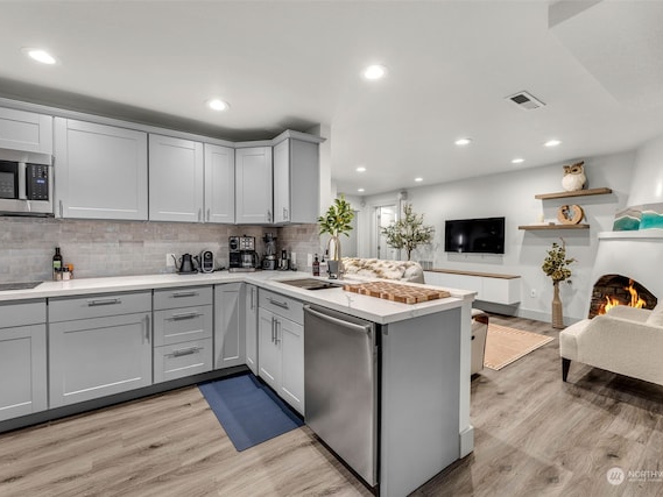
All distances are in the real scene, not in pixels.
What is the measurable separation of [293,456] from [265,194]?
2.28 metres

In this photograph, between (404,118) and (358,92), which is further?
(404,118)

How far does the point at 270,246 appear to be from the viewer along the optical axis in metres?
3.52

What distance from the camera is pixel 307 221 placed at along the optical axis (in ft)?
9.97

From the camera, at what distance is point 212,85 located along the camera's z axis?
7.34 feet

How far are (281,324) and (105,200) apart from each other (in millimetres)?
1839

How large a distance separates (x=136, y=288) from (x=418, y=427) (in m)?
2.20

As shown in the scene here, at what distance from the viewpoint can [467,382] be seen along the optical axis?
1.85m

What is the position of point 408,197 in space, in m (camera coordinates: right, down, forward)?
(1.74, -1.17, 6.97)

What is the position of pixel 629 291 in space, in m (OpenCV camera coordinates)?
(3.57, 0.52, 3.76)

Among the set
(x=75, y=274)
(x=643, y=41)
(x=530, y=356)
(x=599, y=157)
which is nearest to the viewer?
(x=643, y=41)

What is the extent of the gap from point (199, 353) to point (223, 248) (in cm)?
123

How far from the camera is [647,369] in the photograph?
2.34 metres

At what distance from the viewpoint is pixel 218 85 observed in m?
2.24

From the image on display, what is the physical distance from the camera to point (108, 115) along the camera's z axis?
8.88 ft

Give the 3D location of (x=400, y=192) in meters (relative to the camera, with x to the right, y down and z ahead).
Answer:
(1.57, -1.30, 7.05)

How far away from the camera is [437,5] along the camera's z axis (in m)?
1.51

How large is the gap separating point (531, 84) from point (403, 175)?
10.8ft

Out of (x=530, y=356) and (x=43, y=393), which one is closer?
(x=43, y=393)

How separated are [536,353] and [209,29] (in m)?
4.33

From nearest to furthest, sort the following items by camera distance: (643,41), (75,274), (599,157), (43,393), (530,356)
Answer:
(643,41), (43,393), (75,274), (530,356), (599,157)

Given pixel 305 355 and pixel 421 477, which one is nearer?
pixel 421 477

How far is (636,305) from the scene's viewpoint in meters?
3.68
